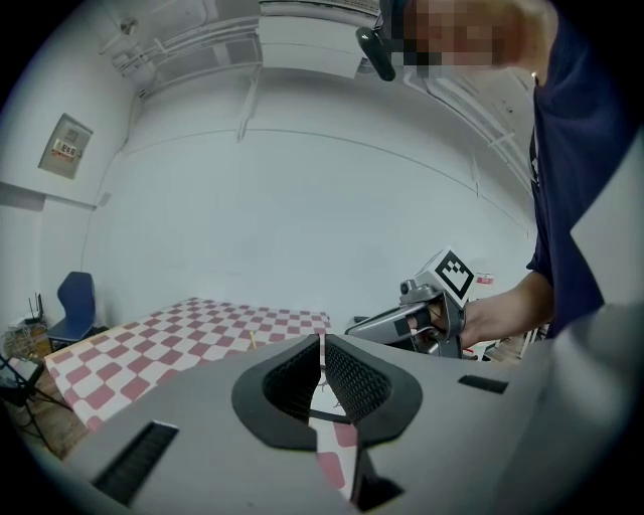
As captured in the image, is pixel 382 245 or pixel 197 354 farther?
pixel 382 245

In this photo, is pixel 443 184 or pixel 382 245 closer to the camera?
pixel 382 245

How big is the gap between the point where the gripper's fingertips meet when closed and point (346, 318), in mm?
1065

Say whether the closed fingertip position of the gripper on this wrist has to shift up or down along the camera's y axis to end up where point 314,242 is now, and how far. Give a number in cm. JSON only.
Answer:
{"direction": "up", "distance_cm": 16.0}

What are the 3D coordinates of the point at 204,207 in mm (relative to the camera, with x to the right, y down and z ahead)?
(-868, -378, 937)

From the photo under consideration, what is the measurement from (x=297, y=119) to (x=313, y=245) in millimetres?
1108

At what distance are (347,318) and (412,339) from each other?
3.159 ft

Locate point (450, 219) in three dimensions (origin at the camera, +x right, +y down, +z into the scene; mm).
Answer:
(1279, -384, 1217)

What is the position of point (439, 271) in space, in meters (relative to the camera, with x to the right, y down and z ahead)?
(0.145, 0.016, 0.159)

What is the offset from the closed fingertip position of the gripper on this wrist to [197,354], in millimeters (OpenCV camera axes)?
(-449, 291, 286)

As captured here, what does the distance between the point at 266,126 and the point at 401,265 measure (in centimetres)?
160.4

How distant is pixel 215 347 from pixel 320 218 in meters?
0.941

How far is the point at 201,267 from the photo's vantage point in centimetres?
94.3

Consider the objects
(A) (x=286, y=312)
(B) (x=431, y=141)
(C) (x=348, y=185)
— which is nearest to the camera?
(A) (x=286, y=312)

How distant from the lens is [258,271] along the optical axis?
0.995 m

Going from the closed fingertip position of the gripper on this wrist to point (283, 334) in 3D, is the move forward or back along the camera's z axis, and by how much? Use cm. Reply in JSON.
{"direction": "forward", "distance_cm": 56.5}

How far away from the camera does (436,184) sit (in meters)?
1.191

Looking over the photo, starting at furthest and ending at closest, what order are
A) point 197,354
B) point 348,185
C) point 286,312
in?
point 348,185
point 286,312
point 197,354

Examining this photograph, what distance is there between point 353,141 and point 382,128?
0.395 meters

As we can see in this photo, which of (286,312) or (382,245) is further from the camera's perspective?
(382,245)

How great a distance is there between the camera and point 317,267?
3.431ft

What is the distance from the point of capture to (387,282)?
1.121 metres

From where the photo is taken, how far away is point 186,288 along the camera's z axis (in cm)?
92.9

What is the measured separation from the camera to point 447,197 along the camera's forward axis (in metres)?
1.213

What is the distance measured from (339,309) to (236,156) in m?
1.413

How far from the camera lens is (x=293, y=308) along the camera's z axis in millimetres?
1027

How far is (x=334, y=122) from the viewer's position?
3.452ft
